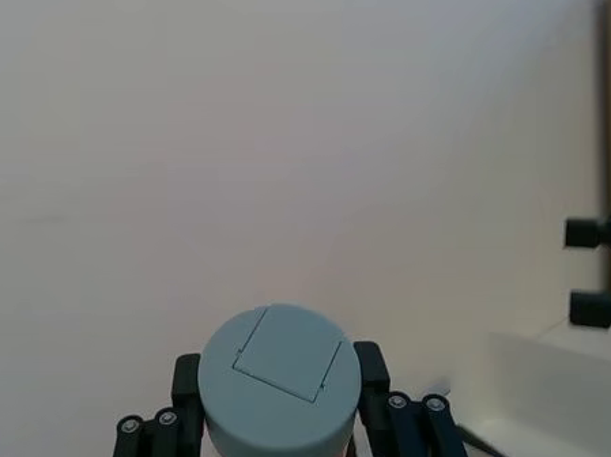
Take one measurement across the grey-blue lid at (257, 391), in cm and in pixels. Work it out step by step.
True size ≈ 4.9 cm
Opposite edges: (200, 391), (359, 391)
Size in pixels = 359 − 200 = 159 px
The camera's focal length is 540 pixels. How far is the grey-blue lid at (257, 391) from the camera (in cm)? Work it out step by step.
Depth = focal length × true size ÷ size in pixels = 540 × 4.9 ÷ 159 = 16.6 cm
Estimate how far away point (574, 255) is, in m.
0.854
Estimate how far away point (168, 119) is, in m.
0.469
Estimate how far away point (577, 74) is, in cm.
79.3
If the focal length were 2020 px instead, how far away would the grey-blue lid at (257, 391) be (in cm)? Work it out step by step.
Depth = focal length × true size ÷ size in pixels = 2020 × 4.9 ÷ 159 = 62.3 cm
